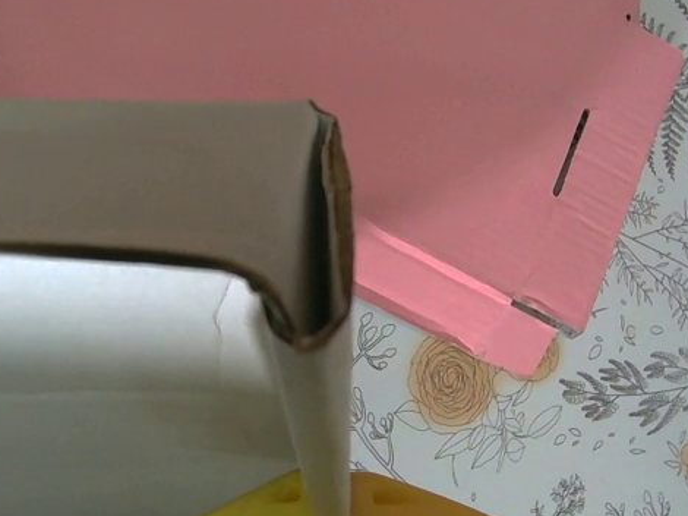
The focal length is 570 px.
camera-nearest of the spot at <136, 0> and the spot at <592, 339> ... the spot at <136, 0>
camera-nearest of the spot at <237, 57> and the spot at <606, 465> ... the spot at <237, 57>
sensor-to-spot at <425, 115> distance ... 20.7 centimetres
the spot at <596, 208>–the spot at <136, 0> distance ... 18.2 centimetres
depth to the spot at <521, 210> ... 21.9 centimetres
